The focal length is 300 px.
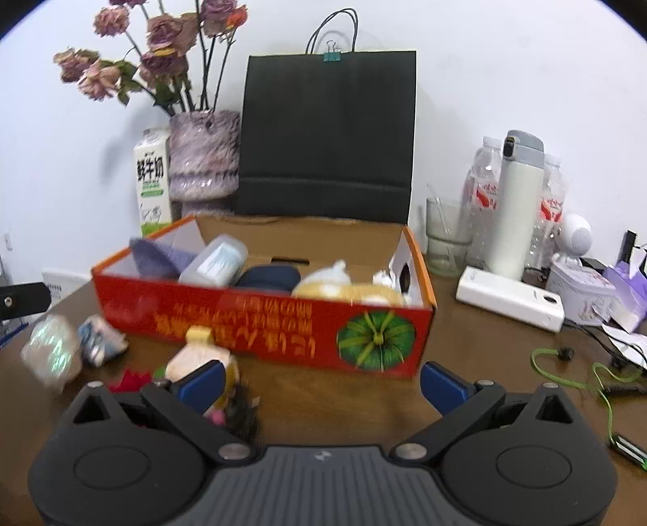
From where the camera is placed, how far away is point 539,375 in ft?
0.769

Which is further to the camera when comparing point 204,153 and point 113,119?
point 113,119

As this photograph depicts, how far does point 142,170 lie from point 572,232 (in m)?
0.792

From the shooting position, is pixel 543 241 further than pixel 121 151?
No

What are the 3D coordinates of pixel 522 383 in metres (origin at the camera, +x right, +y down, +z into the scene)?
(0.183, 0.085, 0.226)

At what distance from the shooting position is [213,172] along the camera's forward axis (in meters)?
0.425

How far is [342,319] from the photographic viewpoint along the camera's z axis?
21.7 centimetres

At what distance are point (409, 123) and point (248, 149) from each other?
0.764ft

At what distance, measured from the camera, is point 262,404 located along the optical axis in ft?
0.696

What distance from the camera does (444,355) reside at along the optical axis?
268mm

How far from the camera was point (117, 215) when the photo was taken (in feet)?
2.052

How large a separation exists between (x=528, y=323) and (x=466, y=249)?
15.1 centimetres

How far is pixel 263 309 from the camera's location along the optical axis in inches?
8.76

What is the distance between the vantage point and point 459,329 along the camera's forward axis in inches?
12.12

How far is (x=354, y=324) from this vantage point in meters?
0.218

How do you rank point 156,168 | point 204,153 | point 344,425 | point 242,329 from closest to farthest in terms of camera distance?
point 344,425
point 242,329
point 204,153
point 156,168

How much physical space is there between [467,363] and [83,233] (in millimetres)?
979

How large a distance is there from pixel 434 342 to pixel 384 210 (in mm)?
202

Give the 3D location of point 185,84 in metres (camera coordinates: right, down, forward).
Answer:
(-0.208, -0.308, 0.335)

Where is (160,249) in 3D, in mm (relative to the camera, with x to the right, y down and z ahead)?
(-174, -45, 284)

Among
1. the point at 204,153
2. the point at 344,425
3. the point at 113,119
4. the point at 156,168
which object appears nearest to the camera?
the point at 344,425

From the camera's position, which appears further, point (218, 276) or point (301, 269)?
point (301, 269)

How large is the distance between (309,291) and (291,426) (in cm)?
10.8
